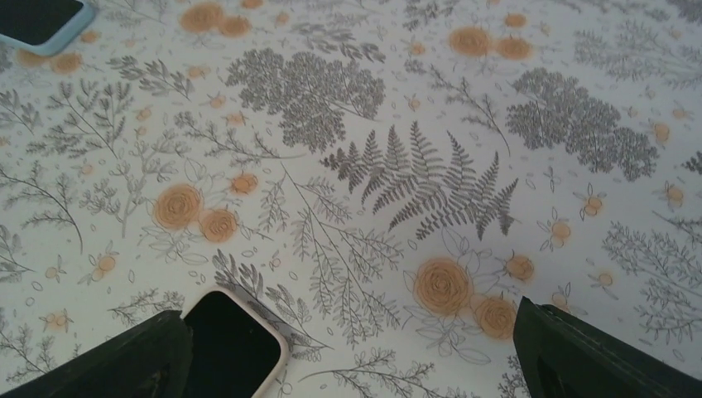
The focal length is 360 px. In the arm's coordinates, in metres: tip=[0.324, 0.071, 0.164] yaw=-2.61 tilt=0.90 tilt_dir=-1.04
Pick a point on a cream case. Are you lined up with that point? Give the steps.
Cream case: pixel (282, 352)
Going straight down, the gripper lands at: (362, 358)
Offset right in the image ~ -0.050 m
Offset up in the image ~ 0.003 m
Image right, in the arm's axes = (cos(yaw), sin(yaw)) = (cos(-2.61), sin(-2.61)) = (-0.862, -0.507)
Image up, in the arm's axes = (-sin(yaw), cos(yaw)) = (0.507, -0.862)
Move = offset right * image right + offset up * image up = -0.050 * (-0.862, -0.507) + 0.003 * (0.507, -0.862) = (0.045, 0.023) m
New position = tip + move = (0.324, 0.071) + (0.045, 0.023) = (0.369, 0.094) m
Distance to move = sqrt(0.045**2 + 0.023**2) = 0.051 m
Lined up (within 0.02 m)? 0.051 >= 0.02, so no
